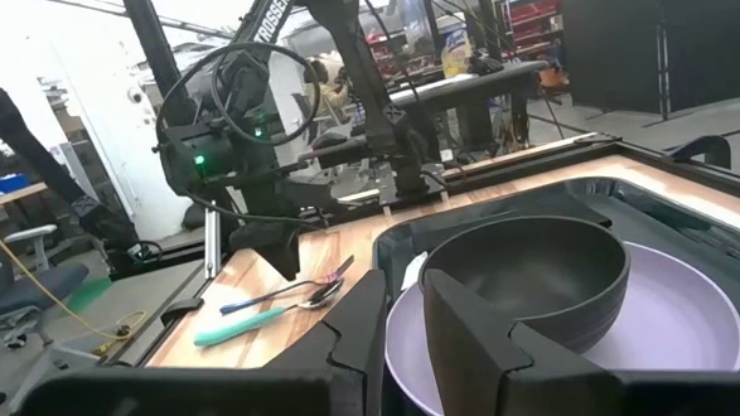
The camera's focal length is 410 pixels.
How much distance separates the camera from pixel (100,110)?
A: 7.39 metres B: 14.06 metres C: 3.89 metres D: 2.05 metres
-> C
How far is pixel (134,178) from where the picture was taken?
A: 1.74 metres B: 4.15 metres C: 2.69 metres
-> B
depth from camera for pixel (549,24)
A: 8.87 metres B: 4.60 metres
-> B
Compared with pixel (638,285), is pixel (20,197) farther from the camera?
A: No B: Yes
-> B
